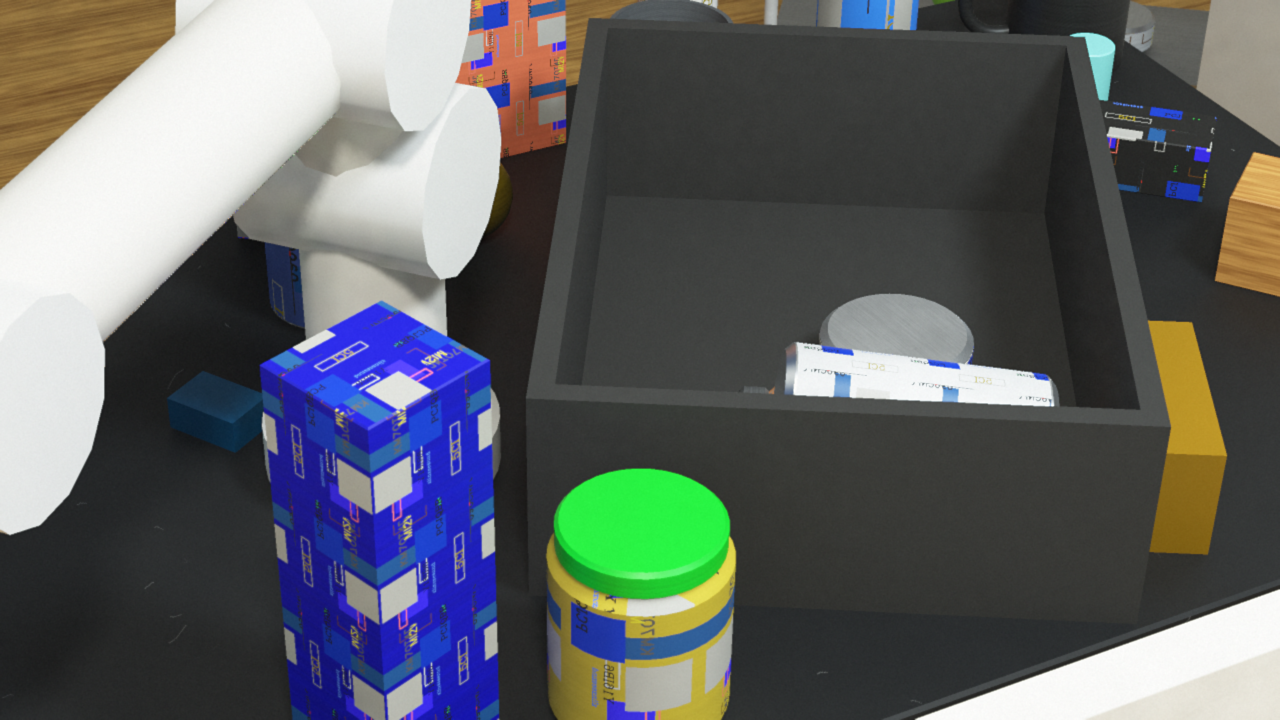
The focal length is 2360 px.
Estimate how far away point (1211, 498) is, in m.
1.187
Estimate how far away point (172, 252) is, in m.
0.974
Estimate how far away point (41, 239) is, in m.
0.929
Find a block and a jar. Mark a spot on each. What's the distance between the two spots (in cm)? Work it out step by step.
Block: at (217, 411), depth ~ 126.4 cm
Jar: at (640, 600), depth ~ 102.8 cm
Difference across the image ~ 23.9 cm
Depth difference = 126.4 - 102.8 = 23.6 cm
Total distance = sqrt(difference across the image**2 + depth difference**2) = sqrt(23.9**2 + 23.6**2) = 33.6 cm
